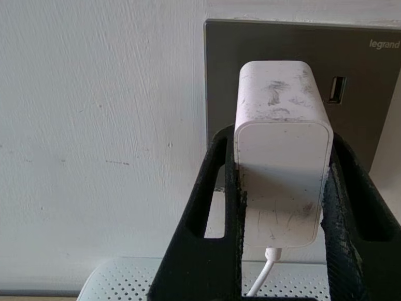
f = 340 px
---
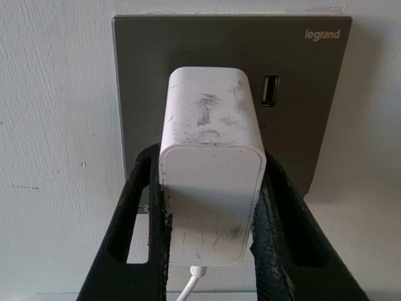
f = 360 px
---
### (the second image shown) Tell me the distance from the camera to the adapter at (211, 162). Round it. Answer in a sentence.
Measured from the camera, the adapter at (211, 162) is 10cm away.

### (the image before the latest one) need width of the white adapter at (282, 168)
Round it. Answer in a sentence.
In reality, the white adapter at (282, 168) is 3cm wide.

